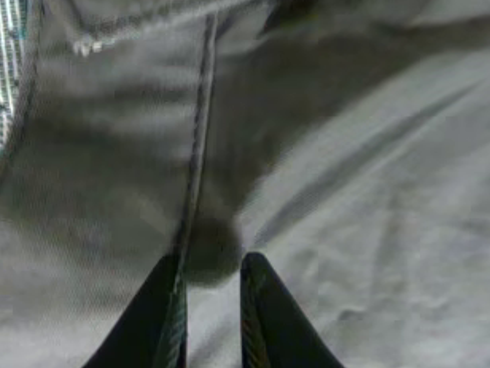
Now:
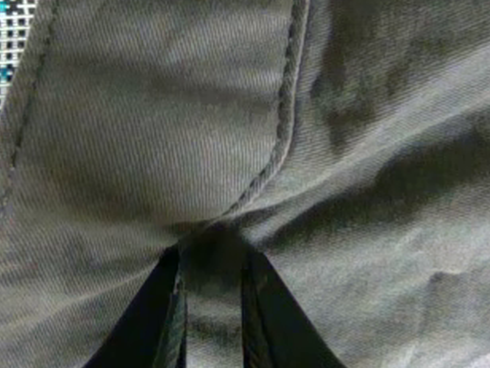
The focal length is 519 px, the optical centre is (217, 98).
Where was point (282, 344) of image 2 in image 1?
on the gripper
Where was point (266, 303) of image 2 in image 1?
on the gripper
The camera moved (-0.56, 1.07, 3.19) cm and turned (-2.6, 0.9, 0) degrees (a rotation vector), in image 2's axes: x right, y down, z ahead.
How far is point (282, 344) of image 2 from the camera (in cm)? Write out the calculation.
In image 1: it moves with the camera, so can't triangulate
Depth ≈ 6.2 cm
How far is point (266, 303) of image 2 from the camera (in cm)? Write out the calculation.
In image 1: it moves with the camera, so can't triangulate
Depth ≈ 7.2 cm
